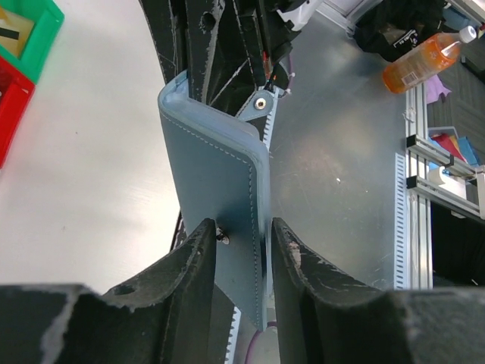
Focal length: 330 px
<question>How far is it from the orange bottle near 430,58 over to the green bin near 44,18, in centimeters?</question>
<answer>That's roughly 75 cm.</answer>
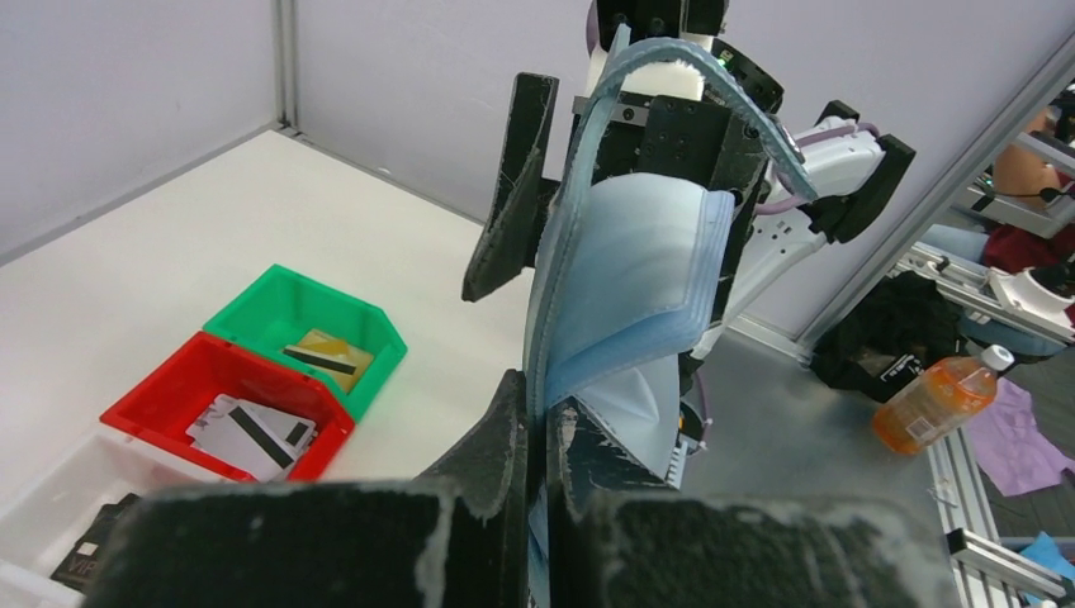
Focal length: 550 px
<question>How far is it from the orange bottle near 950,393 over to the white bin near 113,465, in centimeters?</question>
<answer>That's roughly 98 cm.</answer>
